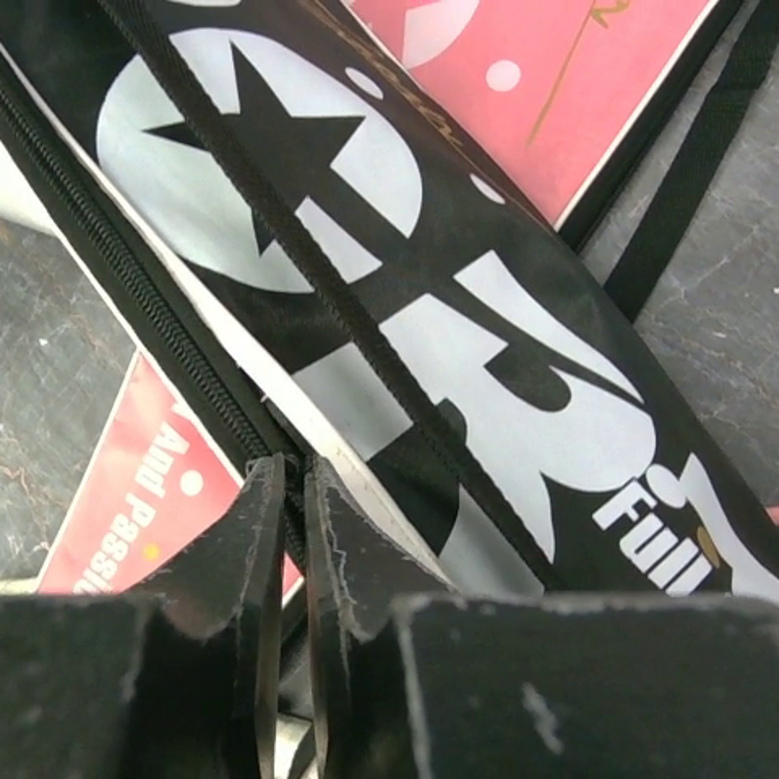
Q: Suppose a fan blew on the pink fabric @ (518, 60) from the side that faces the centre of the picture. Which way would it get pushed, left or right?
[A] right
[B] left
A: A
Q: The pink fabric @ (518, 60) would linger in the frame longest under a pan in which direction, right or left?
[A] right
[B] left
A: A
